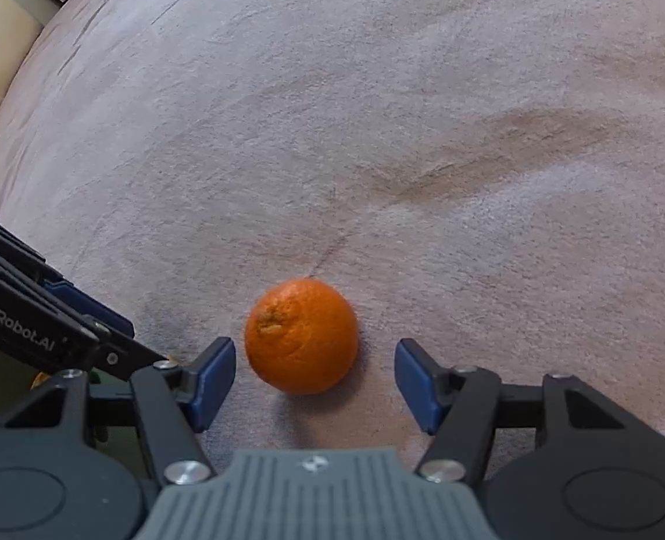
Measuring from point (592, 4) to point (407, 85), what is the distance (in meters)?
0.117

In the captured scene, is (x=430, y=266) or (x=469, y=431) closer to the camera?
(x=469, y=431)

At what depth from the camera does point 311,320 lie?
16.4cm

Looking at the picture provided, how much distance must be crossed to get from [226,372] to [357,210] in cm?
11.1

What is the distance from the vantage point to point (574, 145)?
160 millimetres

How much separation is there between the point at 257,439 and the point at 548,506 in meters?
0.167

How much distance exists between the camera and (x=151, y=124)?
0.354 metres

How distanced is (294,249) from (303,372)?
0.245 feet

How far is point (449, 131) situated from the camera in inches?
7.62

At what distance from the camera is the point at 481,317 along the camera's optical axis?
16.2 cm

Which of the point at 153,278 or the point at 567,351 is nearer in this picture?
the point at 567,351

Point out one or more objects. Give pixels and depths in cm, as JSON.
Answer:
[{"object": "pink bedspread", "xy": [439, 84], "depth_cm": 20.5}, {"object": "orange", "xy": [301, 335], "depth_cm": 16.3}]

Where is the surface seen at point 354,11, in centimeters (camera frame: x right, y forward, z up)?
(1.6, 26.1, 17.7)

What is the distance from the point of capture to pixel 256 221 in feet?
0.786

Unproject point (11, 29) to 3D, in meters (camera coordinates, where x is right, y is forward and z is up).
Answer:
(-1.186, 1.097, 0.874)

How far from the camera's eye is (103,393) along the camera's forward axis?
0.087 m

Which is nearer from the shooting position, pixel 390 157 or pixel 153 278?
pixel 390 157

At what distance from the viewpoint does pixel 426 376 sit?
10.5 cm
